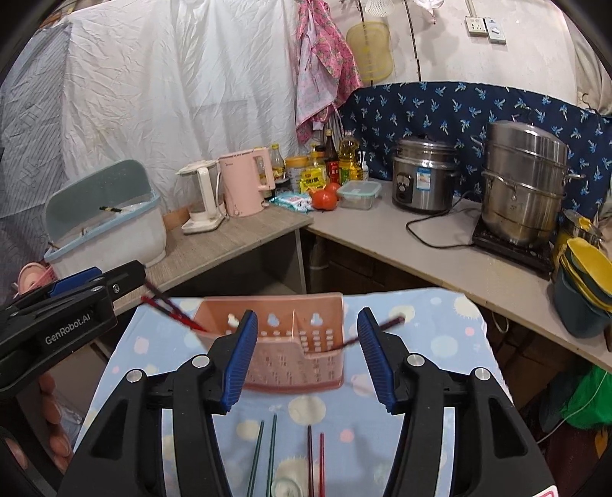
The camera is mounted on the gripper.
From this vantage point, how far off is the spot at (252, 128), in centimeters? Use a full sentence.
The distance from the camera to the spot at (252, 128) is 91.3 centimeters.
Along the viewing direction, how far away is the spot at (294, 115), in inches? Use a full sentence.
The spot at (294, 115) lies at roughly 39.2 inches from the camera.
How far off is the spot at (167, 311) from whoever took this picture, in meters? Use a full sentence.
The estimated depth of the spot at (167, 311) from the camera is 0.221 meters.
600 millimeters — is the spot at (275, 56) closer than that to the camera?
No.
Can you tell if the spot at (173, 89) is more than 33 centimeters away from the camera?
Yes.
